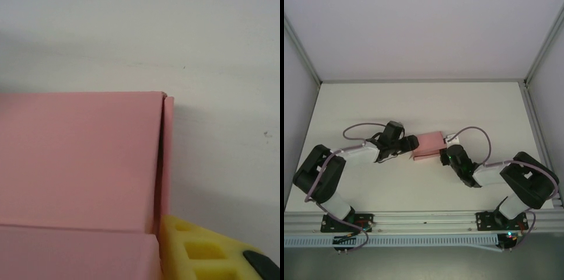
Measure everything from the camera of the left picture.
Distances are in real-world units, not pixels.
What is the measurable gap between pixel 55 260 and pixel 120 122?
0.10 m

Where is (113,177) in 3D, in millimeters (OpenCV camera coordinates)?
(-13, 19, 116)

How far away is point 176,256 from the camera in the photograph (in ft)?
0.21

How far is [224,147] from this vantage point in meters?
0.16

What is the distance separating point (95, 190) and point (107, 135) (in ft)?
0.14

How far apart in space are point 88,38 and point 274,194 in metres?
0.24

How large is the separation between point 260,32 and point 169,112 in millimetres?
147

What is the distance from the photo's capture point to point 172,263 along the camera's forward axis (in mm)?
66

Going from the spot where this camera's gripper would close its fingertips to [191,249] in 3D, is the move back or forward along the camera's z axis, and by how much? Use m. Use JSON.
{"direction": "back", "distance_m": 0.022}

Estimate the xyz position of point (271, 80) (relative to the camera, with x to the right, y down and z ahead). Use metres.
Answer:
(0.113, -0.051, 0.193)

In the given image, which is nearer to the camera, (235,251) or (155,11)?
(235,251)

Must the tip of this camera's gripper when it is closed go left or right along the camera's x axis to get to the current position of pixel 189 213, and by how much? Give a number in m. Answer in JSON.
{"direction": "right", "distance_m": 0.029}

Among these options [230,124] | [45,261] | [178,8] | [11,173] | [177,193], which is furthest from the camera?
[178,8]

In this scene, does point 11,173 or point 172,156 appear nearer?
point 11,173

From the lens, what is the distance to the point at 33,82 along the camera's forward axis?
0.733 feet

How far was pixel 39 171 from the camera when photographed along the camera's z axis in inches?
4.85

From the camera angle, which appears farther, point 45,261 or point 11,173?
point 11,173

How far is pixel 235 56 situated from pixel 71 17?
206 millimetres

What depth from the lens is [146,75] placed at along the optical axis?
212 mm

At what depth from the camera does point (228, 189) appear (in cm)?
14.5

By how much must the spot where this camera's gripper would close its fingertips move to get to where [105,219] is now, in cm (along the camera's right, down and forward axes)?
(-1.6, -0.3, 0.1)

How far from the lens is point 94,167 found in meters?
0.12

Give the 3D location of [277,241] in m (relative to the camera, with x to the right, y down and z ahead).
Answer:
(0.077, 0.057, 0.125)

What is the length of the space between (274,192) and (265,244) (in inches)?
1.29

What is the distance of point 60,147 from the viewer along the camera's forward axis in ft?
0.45

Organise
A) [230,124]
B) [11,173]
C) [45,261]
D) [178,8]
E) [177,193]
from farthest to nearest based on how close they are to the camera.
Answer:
[178,8] → [230,124] → [177,193] → [11,173] → [45,261]

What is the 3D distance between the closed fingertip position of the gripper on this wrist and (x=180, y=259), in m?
0.03
